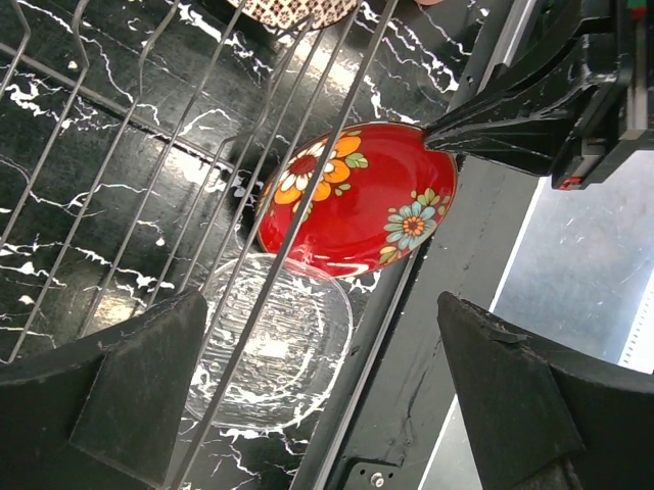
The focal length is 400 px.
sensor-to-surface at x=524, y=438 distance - 87 millimetres.
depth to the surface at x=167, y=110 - 281 millimetres.
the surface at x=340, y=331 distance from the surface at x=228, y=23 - 272 millimetres.
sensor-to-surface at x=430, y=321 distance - 424 millimetres.
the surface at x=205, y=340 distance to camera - 306 millimetres.
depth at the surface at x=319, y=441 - 391 millimetres.
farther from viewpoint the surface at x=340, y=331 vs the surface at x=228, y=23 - The surface at x=340, y=331.
